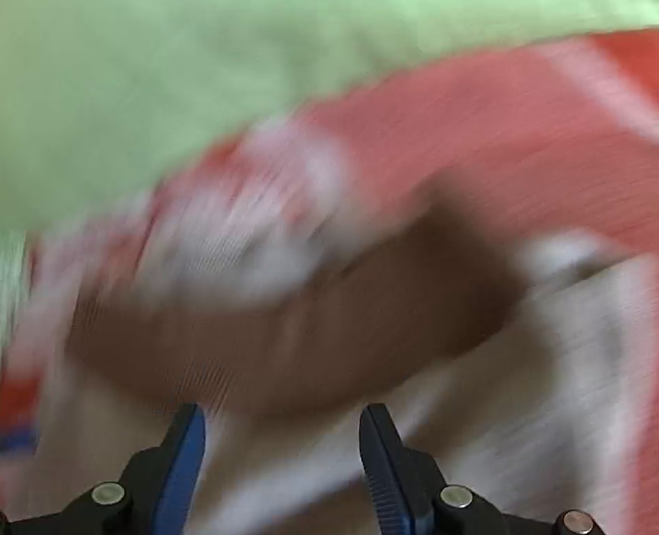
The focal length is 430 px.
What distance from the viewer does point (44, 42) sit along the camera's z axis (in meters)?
0.33

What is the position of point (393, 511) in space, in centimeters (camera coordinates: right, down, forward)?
(1.4, 4.8, 7.5)

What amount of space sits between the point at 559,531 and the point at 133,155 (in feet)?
1.64

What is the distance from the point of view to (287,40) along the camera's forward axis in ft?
1.07

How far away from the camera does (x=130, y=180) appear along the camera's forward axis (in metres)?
0.47

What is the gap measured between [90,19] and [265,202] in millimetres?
265

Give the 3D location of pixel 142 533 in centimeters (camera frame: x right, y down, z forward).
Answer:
(-3.4, 4.9, 6.2)

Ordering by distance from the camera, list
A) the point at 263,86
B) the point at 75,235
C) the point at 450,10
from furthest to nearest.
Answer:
the point at 75,235 → the point at 263,86 → the point at 450,10

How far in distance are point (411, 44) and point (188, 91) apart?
0.21m

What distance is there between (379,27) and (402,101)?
72mm

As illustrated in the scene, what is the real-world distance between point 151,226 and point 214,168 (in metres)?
0.08

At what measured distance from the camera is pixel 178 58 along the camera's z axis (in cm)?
34.6

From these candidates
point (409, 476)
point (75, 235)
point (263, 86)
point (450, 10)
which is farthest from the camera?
point (75, 235)

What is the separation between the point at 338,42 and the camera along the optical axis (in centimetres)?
32.3

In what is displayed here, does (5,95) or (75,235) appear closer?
(5,95)

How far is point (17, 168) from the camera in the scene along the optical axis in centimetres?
45.7

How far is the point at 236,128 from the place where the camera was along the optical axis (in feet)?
1.30

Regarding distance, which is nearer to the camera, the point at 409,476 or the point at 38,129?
the point at 409,476

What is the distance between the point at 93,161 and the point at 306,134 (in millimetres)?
292

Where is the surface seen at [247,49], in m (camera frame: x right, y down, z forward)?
(-0.067, -0.194, 0.337)

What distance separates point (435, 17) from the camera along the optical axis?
0.971ft

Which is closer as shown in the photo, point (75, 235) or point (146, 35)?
point (146, 35)

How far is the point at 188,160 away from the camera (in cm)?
40.9
